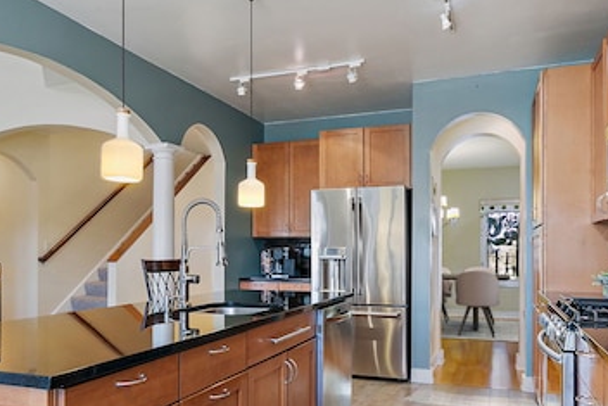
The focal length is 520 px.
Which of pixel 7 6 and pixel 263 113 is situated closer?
pixel 7 6

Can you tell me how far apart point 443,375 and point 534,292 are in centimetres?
134

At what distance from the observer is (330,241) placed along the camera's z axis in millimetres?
5064

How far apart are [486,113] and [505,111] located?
16 centimetres

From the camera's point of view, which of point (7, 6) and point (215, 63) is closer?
point (7, 6)

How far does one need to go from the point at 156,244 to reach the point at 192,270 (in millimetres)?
1424

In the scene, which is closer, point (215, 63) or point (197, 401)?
point (197, 401)

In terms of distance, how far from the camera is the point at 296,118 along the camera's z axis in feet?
20.3

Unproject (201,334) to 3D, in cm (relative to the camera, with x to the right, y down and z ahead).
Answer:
(-35, 45, 173)

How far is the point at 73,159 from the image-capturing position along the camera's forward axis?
720 centimetres

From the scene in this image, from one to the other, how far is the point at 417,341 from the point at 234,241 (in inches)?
86.8

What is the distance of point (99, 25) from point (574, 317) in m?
3.38

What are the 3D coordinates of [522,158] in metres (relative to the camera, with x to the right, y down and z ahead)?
(1.97, -0.39, 4.79)

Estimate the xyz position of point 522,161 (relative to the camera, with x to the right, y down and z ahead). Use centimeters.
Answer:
(199, -36, 486)

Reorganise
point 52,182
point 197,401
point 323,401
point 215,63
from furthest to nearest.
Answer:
point 52,182 → point 215,63 → point 323,401 → point 197,401

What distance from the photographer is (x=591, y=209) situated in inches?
138

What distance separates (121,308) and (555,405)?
7.07ft

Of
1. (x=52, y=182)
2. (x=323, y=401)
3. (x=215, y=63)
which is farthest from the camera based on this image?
(x=52, y=182)

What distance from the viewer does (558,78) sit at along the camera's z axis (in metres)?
3.75

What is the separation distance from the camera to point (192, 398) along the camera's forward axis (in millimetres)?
1671

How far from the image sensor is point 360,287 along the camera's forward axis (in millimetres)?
4882

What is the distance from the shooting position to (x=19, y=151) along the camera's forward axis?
22.1 ft

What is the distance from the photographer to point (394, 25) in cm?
372
